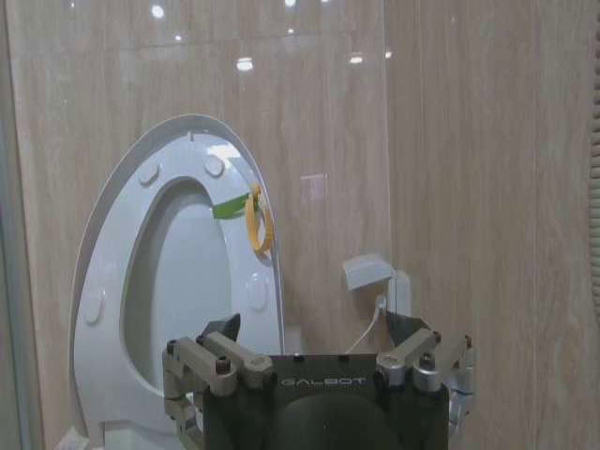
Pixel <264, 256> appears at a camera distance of 0.52 meters.
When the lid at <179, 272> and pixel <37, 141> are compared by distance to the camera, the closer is the lid at <179, 272>.
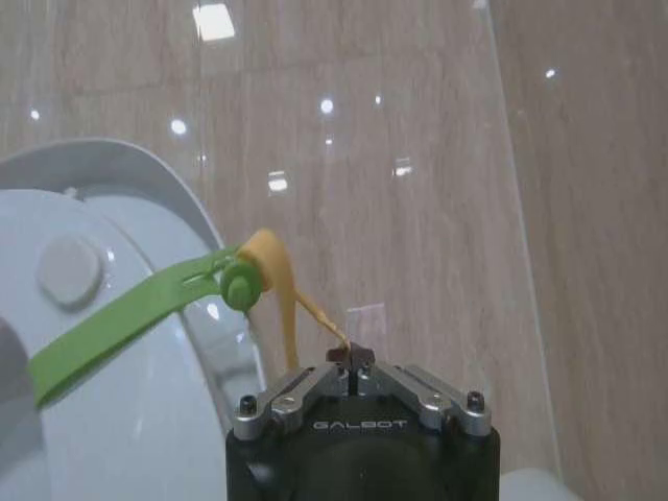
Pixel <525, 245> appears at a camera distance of 0.49 meters.
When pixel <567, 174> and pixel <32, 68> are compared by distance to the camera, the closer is pixel <567, 174>.
